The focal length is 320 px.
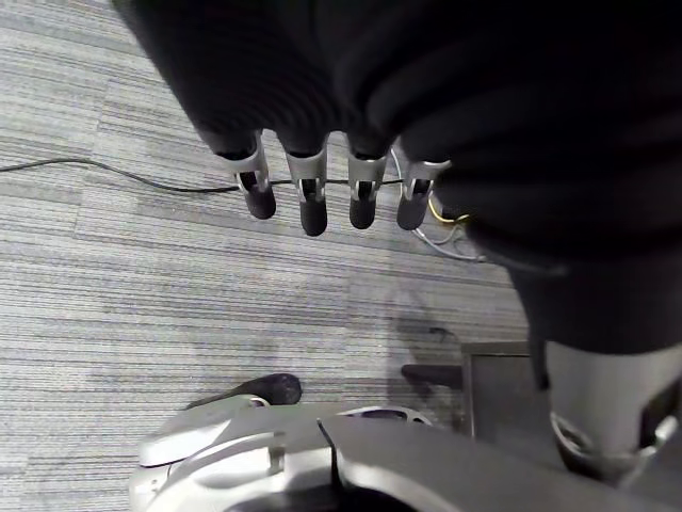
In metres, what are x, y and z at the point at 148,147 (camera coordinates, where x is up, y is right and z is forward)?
(0.201, -0.338, 0.542)

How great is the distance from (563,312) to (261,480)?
106 mm

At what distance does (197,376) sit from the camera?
51.5 centimetres

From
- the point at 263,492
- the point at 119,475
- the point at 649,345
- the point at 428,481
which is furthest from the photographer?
the point at 119,475

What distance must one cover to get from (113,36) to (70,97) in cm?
13.4

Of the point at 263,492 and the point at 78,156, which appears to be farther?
the point at 78,156

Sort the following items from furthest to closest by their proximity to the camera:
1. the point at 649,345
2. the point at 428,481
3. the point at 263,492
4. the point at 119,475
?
the point at 119,475 → the point at 263,492 → the point at 428,481 → the point at 649,345

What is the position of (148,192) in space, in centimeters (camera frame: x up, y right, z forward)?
(12.4, -33.3, 53.4)

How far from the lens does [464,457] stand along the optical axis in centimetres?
9.1

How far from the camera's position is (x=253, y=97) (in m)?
0.076

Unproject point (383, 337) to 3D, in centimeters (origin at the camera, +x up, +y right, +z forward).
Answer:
(-13.5, 6.3, 62.0)

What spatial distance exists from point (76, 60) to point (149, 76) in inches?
4.31

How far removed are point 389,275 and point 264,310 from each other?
9.83 inches

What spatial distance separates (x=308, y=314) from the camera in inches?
23.00

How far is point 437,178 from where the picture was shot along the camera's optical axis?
7.3 centimetres

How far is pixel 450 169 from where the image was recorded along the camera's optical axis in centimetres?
6.7

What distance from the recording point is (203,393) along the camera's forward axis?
0.513 metres

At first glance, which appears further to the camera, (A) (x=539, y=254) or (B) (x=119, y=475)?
(B) (x=119, y=475)

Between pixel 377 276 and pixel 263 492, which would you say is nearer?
pixel 263 492

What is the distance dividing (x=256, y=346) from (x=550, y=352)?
1.753 ft

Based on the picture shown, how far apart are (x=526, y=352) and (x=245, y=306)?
0.424 metres

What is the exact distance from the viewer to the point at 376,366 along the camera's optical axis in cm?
60.7

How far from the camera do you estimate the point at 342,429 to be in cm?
11.7
